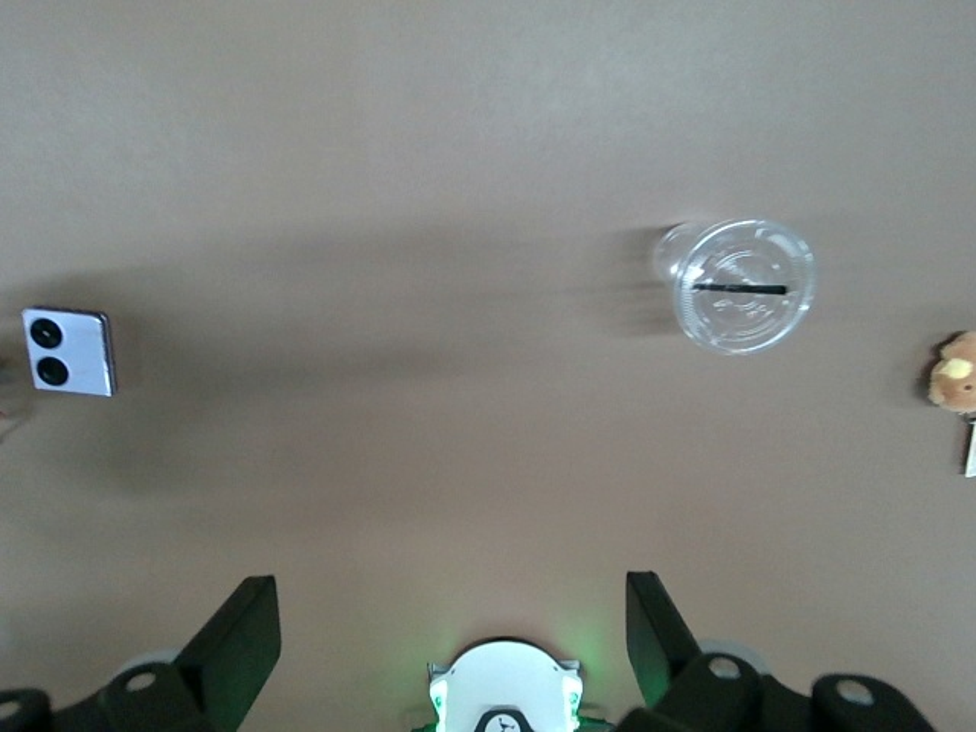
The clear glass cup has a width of 9.8 cm.
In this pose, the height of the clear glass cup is 16.7 cm.
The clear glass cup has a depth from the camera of 41.3 cm.
